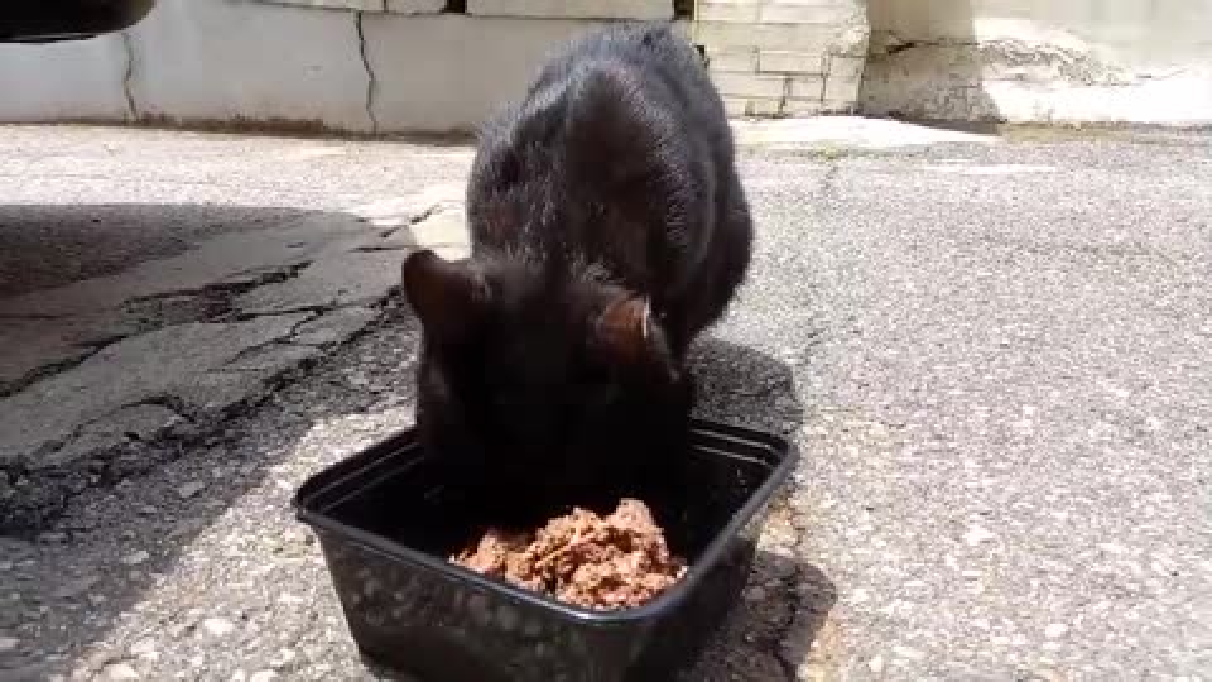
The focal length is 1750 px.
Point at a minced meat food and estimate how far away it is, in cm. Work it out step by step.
Location: (584, 559)
Edge pixels: (453, 556), (685, 564)
Size in the image = sqrt((685 - 453)^2 + (564 - 556)^2) = 232 px
True size ≈ 8.7 cm
Distance = focal length * true size / size in the image = 1750 * 8.7 / 232 = 65.6 cm
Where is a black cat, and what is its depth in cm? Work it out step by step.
Location: (582, 279)
Edge pixels: (506, 511), (662, 31)
Size in the image = sqrt((662 - 506)^2 + (511 - 31)^2) = 505 px
True size ≈ 21.1 cm
Distance = focal length * true size / size in the image = 1750 * 21.1 / 505 = 73.1 cm
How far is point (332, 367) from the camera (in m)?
0.959
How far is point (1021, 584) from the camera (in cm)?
74.0
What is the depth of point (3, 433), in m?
0.840
